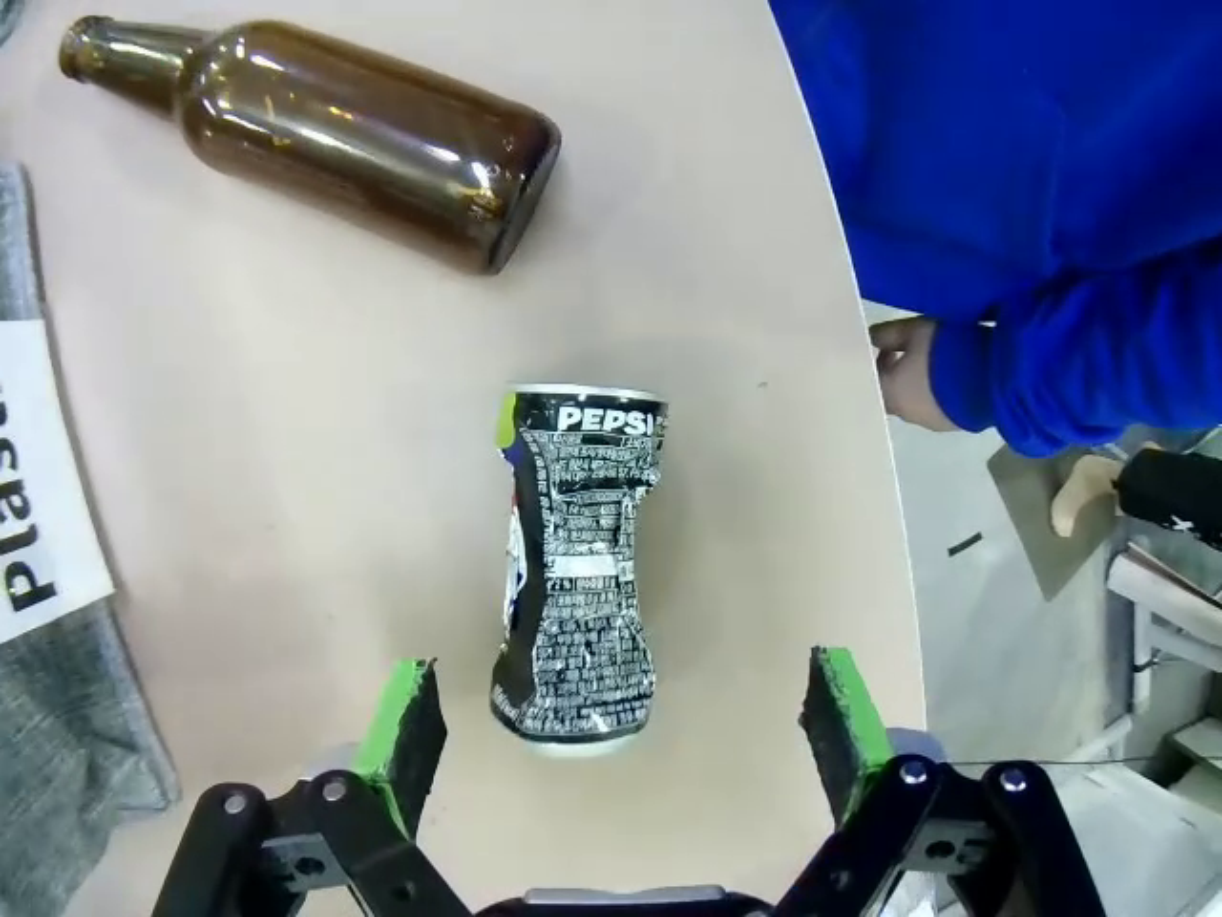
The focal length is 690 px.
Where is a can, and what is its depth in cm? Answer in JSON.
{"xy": [575, 677], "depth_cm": 19.1}
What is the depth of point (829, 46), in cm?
24.9
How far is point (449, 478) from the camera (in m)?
0.226
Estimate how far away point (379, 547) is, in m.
0.224
